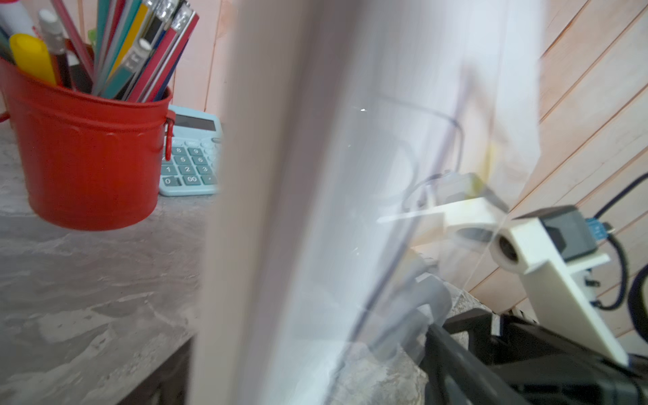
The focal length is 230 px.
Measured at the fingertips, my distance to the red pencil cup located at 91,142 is 7.4 in.
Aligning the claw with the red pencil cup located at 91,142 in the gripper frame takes 6.1 in left and 2.2 in up.
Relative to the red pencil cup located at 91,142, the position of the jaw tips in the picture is lower.
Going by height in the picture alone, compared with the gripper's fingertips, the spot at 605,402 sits lower.
